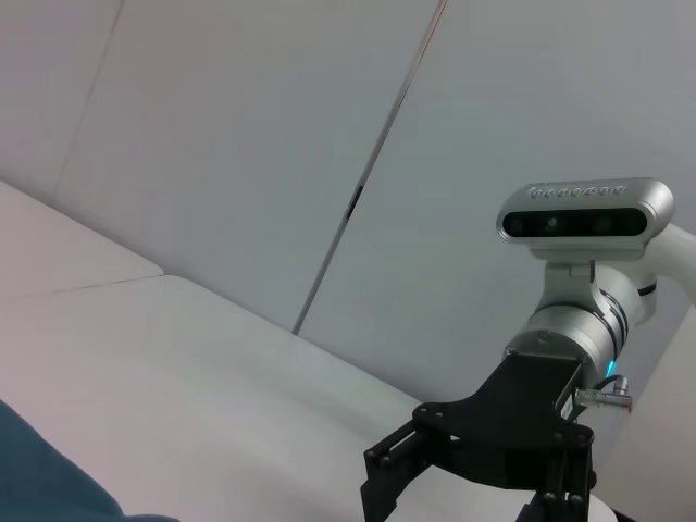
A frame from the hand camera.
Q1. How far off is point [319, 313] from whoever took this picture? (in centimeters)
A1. Somewhere near 83.7 cm.

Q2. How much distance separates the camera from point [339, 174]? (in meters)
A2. Roughly 0.815 m.

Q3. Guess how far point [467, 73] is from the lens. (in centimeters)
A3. The camera is 76.5 cm from point [467, 73].

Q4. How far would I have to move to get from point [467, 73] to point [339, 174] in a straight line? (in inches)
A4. About 7.4 in, straight-line.

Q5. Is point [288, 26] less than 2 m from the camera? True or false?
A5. True

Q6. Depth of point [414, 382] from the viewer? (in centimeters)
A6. It's 81.5 cm away.

